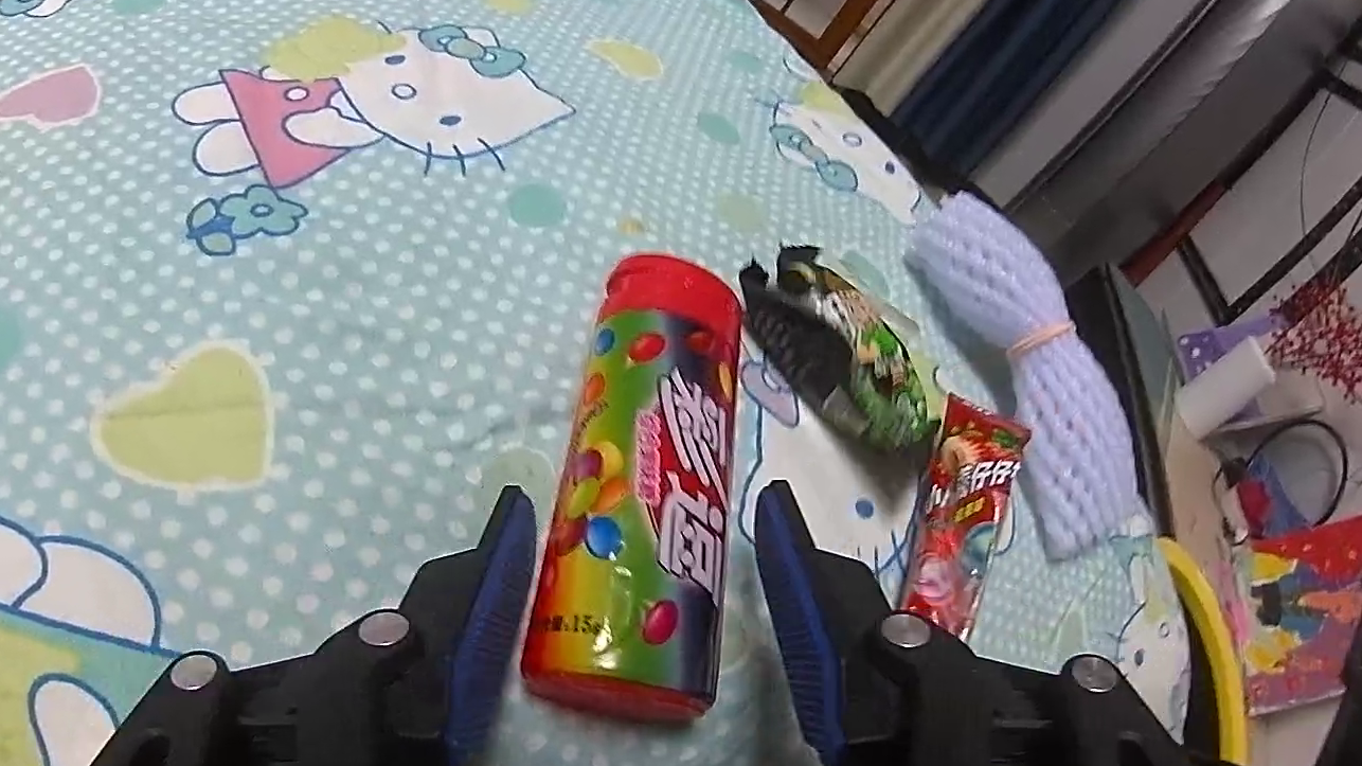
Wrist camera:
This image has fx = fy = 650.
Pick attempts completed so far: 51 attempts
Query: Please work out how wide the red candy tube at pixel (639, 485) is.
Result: 30 millimetres.
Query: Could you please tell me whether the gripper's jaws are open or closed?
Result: Open
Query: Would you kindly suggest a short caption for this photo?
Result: Gripper reaching for a colourful candy tube
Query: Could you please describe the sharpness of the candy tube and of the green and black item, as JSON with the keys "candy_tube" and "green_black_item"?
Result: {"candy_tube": "fairly sharp", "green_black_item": "blurry"}
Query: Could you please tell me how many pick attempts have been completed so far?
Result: 51 attempts
